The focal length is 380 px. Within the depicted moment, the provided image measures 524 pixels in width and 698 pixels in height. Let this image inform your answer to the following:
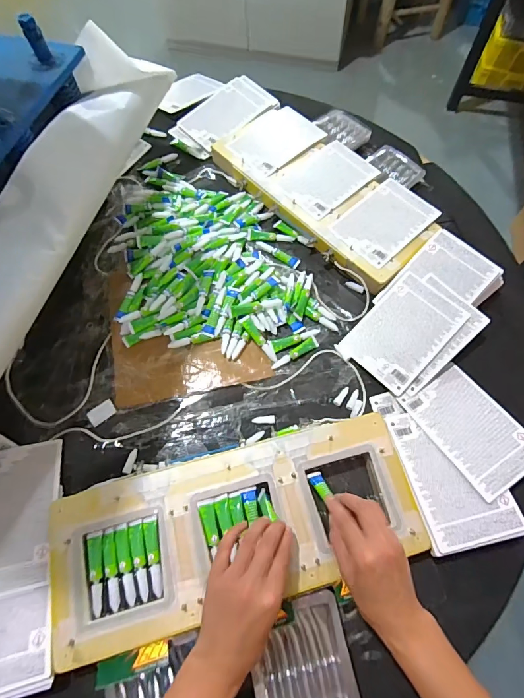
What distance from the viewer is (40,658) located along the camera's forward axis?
41.9cm

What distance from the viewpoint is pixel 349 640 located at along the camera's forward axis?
1.470ft

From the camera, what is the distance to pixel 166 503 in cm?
47.3

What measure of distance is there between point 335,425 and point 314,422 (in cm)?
3.0

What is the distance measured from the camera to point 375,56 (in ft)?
7.203

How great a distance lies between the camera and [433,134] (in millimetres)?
1920

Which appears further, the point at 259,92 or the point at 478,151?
the point at 478,151

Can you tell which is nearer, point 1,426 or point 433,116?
point 1,426

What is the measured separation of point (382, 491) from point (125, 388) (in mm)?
378

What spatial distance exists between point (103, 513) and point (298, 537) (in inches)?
9.14

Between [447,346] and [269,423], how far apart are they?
287 mm

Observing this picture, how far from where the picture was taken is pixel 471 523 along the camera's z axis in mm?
459

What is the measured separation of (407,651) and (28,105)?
0.738m

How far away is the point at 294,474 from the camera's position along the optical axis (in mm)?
484

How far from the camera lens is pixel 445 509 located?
46.9 cm

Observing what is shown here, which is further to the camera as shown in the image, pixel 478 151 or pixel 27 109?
pixel 478 151

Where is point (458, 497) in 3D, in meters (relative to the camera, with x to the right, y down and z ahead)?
(0.245, 0.184, 0.475)

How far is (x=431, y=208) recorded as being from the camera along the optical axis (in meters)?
0.639

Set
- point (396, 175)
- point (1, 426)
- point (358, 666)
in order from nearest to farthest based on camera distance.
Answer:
1. point (358, 666)
2. point (1, 426)
3. point (396, 175)

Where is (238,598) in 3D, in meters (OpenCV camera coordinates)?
(-0.021, 0.229, 0.365)

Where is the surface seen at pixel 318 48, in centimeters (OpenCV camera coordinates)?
(30.8, -163.5, 198.0)

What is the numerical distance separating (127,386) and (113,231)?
0.971 ft

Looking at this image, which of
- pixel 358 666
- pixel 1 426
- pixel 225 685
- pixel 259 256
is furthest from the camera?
pixel 259 256
